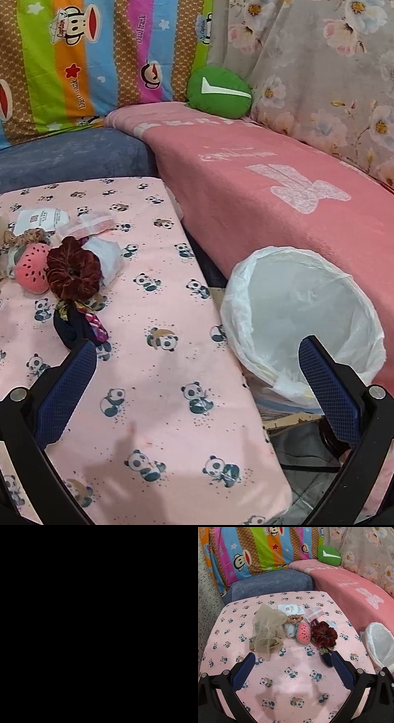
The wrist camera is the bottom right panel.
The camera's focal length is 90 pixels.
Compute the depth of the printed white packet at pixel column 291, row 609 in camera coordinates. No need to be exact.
39cm
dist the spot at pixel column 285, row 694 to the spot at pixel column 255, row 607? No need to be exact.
41cm
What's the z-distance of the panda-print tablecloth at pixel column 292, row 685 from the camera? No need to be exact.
21cm
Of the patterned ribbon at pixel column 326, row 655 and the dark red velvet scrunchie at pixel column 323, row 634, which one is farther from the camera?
The dark red velvet scrunchie
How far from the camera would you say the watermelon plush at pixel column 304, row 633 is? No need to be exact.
28cm
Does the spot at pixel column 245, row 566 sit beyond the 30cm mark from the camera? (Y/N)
Y
